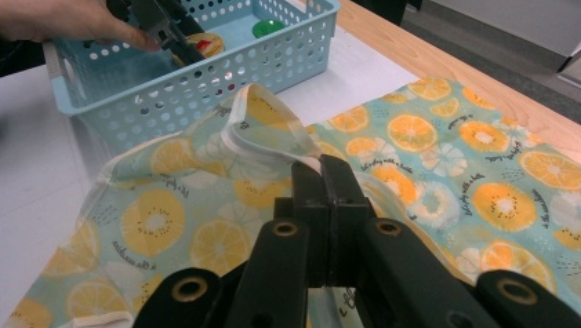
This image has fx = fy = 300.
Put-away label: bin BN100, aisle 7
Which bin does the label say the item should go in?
Bin BN100
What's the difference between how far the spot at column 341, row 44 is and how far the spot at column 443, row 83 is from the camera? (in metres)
0.078
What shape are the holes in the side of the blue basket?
The holes are round.
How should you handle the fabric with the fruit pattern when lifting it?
Grip it firmly by its edge and lift slowly so the soft fabric doesn't slip or snag.
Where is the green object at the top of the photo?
It is inside the blue plastic basket.
